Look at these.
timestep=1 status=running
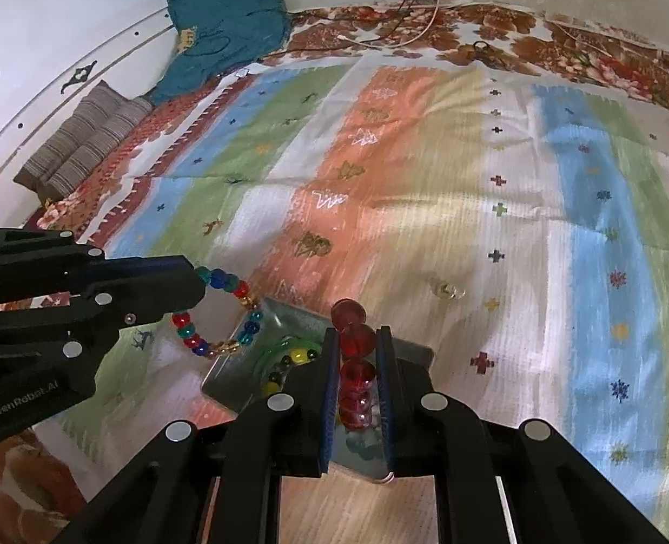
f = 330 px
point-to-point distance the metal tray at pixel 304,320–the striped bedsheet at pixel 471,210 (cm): 21.4
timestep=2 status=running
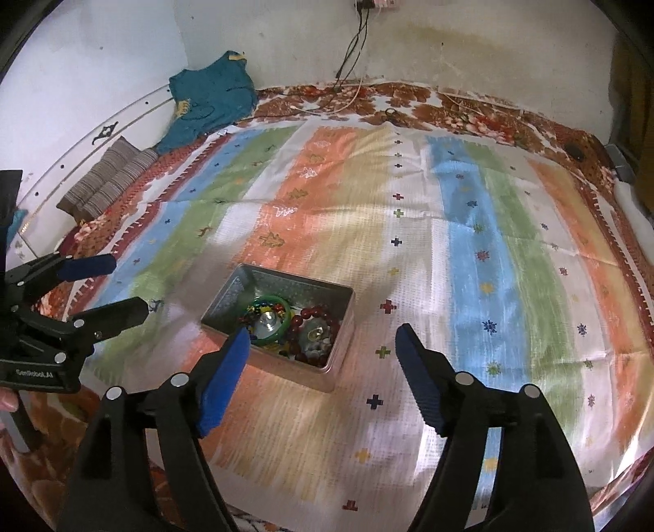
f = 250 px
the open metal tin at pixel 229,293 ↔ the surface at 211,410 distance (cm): 21.6
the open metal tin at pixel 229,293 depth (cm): 27.1
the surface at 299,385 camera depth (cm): 24.5
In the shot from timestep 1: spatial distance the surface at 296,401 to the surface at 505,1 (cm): 105.7
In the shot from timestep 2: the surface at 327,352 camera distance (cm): 26.0
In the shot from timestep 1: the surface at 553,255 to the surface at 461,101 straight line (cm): 32.0
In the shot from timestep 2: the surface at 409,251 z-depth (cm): 35.0
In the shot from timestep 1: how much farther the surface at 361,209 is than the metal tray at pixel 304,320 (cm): 11.9
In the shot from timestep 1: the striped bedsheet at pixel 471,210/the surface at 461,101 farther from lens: surface at 461,101
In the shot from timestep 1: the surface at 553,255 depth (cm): 27.9
